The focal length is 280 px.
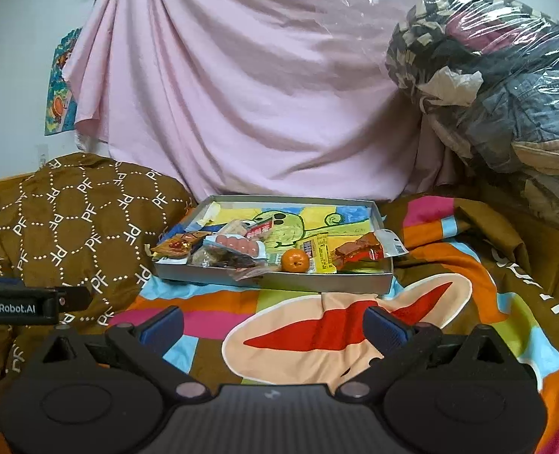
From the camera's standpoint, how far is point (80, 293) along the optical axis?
16.5 centimetres

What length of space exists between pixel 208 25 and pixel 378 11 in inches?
15.98

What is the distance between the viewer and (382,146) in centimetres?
59.5

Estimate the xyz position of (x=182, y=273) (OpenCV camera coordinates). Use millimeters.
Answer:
(-142, 67, 393)

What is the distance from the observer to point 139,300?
1.243 ft

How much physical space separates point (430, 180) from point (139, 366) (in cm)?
63.5

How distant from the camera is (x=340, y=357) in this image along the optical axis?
11.32 inches

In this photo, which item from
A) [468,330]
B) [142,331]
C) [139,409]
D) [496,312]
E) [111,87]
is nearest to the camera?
[139,409]

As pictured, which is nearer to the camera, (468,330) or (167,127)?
(468,330)

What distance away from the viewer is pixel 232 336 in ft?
1.05

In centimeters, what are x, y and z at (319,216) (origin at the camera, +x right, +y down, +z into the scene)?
(7.9, -2.2, 55.4)

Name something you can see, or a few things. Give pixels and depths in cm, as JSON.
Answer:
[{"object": "red-brown packet", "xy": [361, 250], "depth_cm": 38.3}, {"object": "brown patterned quilt", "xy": [74, 213], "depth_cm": 40.8}, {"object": "yellow bar", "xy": [318, 256], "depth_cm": 38.4}, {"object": "shallow grey box", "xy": [278, 281], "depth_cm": 36.4}, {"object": "striped blanket", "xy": [327, 326], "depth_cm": 31.6}, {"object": "orange packet", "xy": [174, 245], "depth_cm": 40.7}]

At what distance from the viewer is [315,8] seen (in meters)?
0.52

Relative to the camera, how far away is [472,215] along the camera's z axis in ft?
1.14

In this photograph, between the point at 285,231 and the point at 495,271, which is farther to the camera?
the point at 285,231

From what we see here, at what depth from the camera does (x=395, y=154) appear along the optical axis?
0.59 metres

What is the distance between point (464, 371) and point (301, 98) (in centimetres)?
62.8

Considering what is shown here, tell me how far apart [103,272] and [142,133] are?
36.8 centimetres
